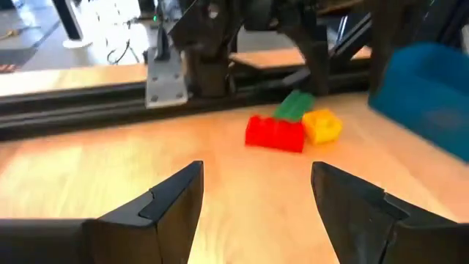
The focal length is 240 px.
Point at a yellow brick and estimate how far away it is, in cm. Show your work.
Location: (322, 125)
Endpoints: (319, 109), (328, 142)
Apparent size = √((328 − 319)² + (142 − 109)²) = 34 px
Physical size ≈ 3.9 cm
Depth = focal length × physical size / apparent size = 240 × 3.9 / 34 = 27.5 cm
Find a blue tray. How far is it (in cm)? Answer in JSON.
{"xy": [425, 91], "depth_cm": 25.7}
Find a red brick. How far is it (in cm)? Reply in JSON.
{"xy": [275, 133], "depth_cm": 25.4}
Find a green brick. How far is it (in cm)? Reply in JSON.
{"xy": [294, 104], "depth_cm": 29.3}
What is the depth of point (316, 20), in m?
0.239
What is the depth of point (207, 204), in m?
0.208
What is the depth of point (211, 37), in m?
0.243
